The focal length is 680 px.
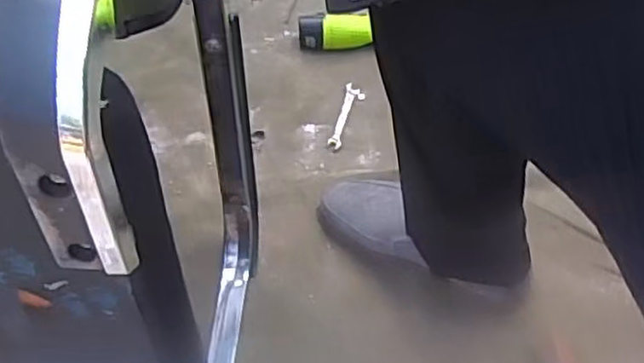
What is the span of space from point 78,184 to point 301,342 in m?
0.42

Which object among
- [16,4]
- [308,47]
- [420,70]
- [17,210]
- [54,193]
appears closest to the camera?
[16,4]

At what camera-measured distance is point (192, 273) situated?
811 millimetres

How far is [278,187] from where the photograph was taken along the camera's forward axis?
860 mm

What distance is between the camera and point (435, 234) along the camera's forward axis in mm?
682

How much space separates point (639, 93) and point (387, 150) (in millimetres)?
488

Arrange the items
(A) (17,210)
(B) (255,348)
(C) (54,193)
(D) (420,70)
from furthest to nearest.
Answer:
(B) (255,348) → (D) (420,70) → (A) (17,210) → (C) (54,193)

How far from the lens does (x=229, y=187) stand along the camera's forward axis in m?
0.75

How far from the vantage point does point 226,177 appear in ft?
2.43

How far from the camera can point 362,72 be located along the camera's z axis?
0.96 meters

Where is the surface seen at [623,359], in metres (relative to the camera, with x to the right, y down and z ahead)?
(0.328, 0.193, 0.740)

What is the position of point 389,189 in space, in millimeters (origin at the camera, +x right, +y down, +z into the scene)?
(82, 10, 822)

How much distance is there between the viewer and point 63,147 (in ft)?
1.25

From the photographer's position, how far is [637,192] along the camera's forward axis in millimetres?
430

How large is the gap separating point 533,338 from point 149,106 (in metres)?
0.58

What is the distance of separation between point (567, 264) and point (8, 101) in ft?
2.22

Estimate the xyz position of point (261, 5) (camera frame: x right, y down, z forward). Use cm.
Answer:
(-9.2, -26.7, 103.3)

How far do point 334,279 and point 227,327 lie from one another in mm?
132

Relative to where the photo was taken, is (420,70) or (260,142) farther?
(260,142)

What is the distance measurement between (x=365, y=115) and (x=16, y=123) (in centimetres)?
61.7

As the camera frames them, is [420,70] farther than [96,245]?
Yes

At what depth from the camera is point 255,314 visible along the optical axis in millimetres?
763
